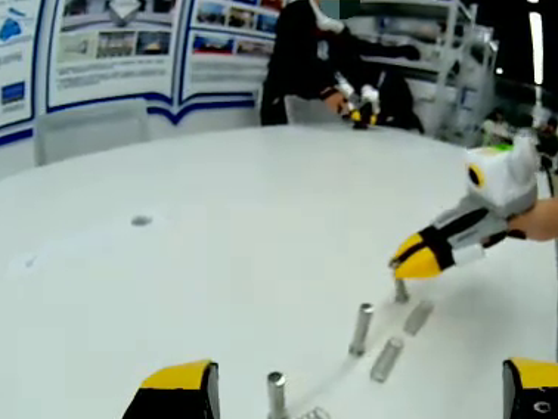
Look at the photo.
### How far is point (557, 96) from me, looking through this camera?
356.6 cm

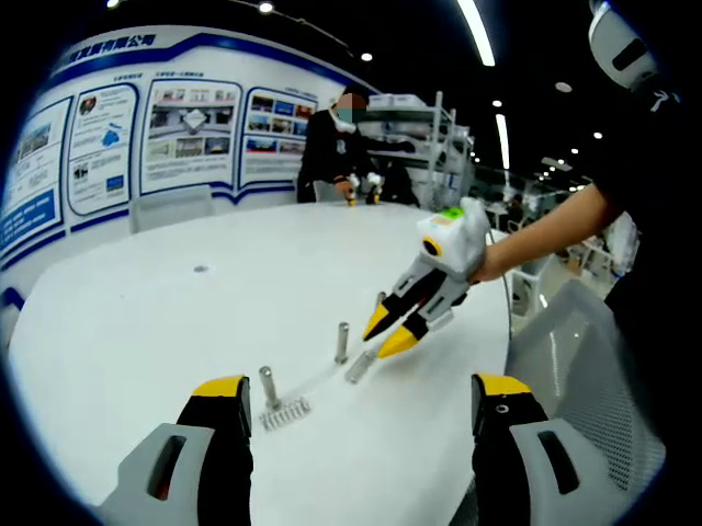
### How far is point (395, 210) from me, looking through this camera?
150.9 cm

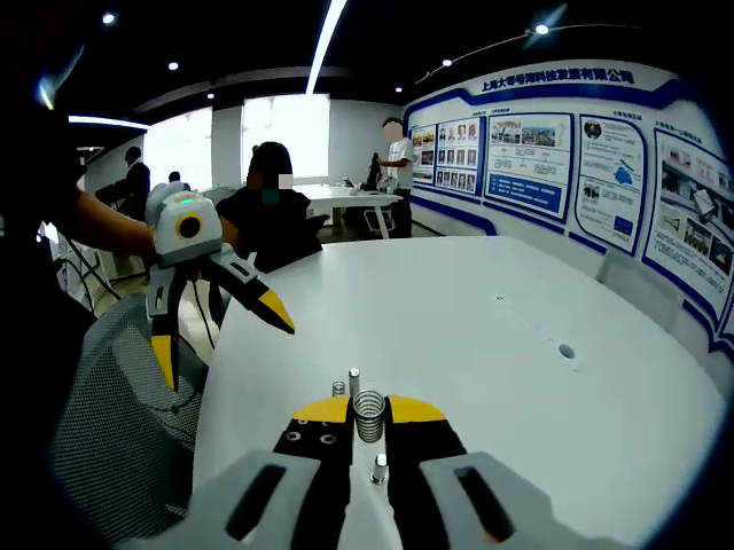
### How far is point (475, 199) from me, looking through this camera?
279.4 cm

